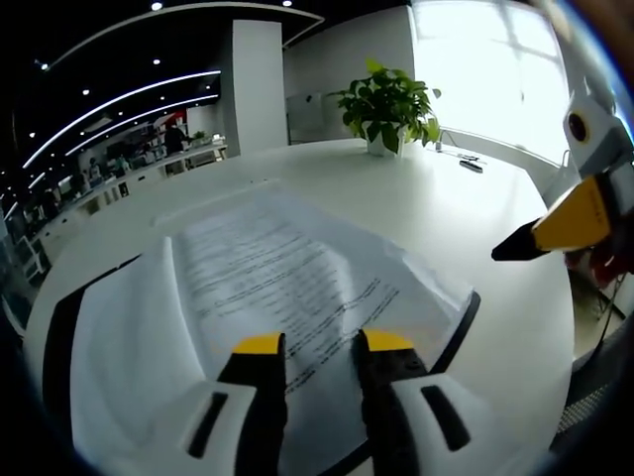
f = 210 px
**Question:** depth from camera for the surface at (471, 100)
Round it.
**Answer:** It's roughly 1.32 metres from the lens.

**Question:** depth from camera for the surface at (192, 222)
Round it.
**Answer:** It's roughly 0.30 metres from the lens.

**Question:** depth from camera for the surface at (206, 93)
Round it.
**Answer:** It's roughly 4.69 metres from the lens.

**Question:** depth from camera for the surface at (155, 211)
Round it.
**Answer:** It's roughly 0.37 metres from the lens.

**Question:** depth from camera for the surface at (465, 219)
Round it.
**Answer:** It's roughly 0.26 metres from the lens.

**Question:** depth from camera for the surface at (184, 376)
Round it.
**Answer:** It's roughly 0.09 metres from the lens.

